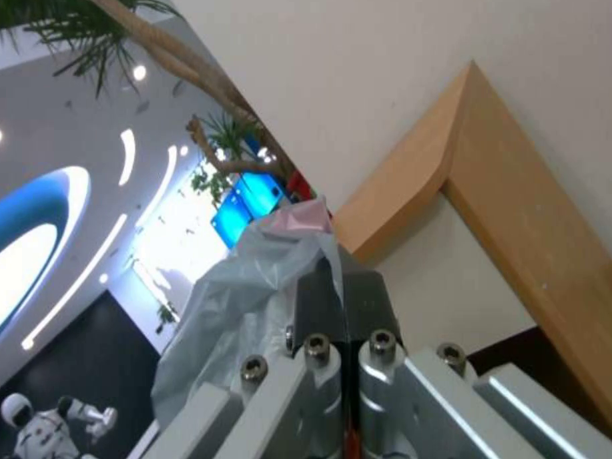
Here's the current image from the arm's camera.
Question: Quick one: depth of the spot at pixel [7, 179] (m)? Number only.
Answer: 3.24

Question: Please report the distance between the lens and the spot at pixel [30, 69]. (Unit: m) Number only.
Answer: 2.94

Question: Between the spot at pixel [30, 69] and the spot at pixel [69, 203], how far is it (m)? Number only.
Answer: 1.46

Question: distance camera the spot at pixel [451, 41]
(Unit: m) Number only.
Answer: 0.59

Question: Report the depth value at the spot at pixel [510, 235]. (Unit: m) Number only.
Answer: 0.35

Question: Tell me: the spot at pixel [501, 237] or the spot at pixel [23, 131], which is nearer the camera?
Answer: spot at pixel [501, 237]

